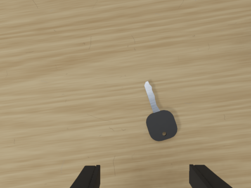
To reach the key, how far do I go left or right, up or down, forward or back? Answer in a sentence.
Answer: Measured from the fingertips in the gripper frame, the key lies 2.4 cm to the right, 0.9 cm up and 8.8 cm forward.
